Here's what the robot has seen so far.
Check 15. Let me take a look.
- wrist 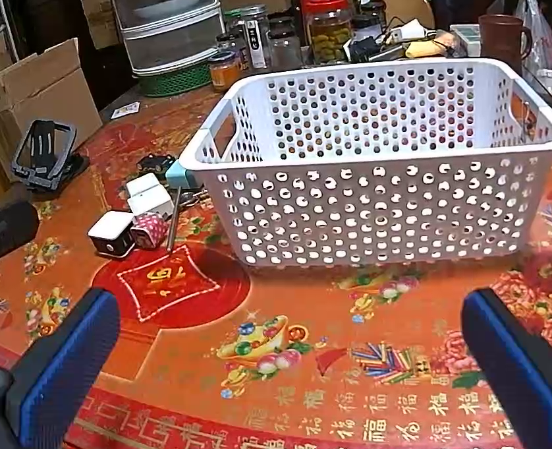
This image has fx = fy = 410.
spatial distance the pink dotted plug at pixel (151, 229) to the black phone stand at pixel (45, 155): 0.317 m.
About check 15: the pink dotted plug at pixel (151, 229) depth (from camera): 0.424 m.
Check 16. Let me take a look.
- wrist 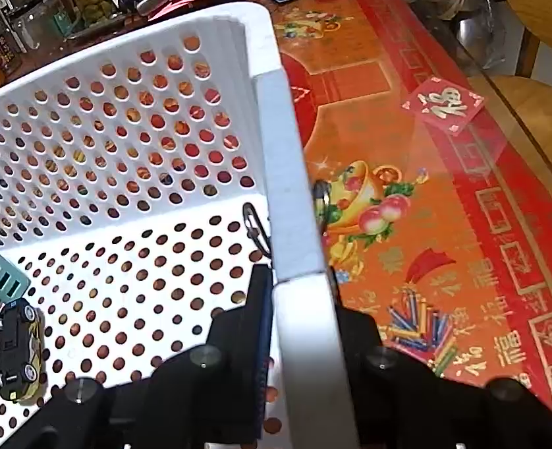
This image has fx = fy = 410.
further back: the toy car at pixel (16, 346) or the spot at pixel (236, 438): The toy car at pixel (16, 346).
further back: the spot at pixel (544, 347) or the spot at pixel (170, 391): The spot at pixel (544, 347).
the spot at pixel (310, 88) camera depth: 0.316 m.
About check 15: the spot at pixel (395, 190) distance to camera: 0.279 m.
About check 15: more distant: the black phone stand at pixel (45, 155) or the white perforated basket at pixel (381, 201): The black phone stand.
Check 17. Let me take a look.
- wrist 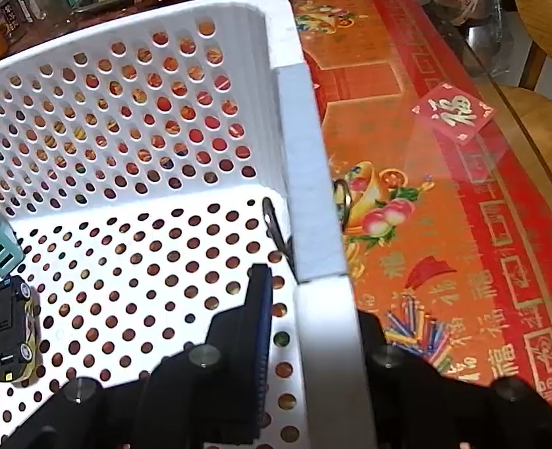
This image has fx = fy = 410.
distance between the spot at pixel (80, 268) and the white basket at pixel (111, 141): 0.080 m.
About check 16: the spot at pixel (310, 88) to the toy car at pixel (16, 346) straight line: 0.286 m.
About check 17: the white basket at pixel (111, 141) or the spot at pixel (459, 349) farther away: The white basket at pixel (111, 141).
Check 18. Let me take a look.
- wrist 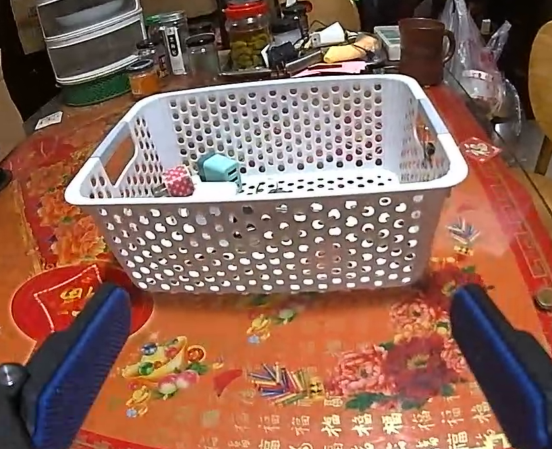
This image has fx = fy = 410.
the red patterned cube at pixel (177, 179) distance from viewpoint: 0.419 m.
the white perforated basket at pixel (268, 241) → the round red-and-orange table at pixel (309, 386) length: 0.115 m.
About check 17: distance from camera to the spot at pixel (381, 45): 0.331 m.
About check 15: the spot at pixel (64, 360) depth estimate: 0.081 m.
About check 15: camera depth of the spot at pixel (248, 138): 0.448 m.
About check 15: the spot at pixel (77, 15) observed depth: 1.241 m.
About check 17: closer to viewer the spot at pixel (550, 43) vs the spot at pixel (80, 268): The spot at pixel (80, 268).
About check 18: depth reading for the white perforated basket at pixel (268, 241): 0.296 m.
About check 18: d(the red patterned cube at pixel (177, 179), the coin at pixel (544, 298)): 0.381 m.
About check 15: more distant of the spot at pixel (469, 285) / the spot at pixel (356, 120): The spot at pixel (356, 120).
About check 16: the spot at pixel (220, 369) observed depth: 0.078 m.
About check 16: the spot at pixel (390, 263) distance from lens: 0.212 m.
